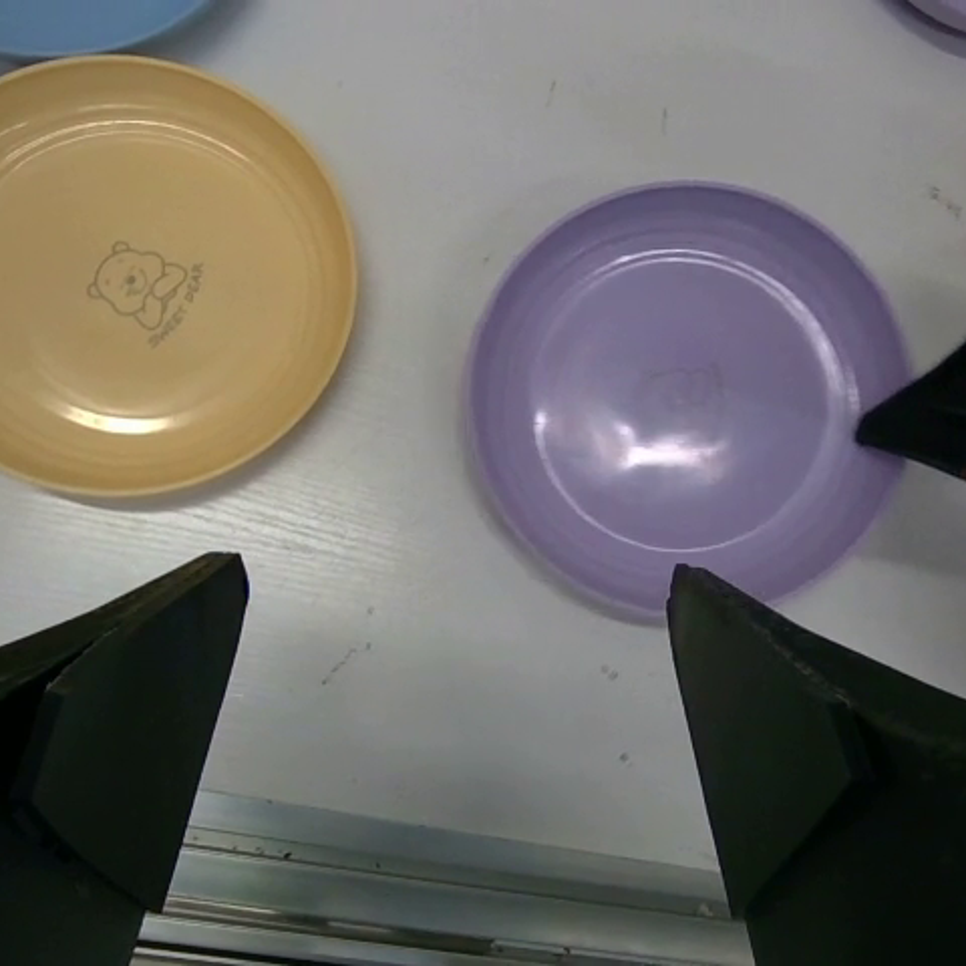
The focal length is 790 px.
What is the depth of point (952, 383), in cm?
31.5
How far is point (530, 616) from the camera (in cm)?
37.5
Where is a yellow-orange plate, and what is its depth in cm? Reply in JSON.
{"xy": [113, 266], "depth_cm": 35.9}
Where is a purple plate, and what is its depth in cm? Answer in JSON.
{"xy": [681, 357], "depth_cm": 40.1}
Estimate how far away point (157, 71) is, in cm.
35.5
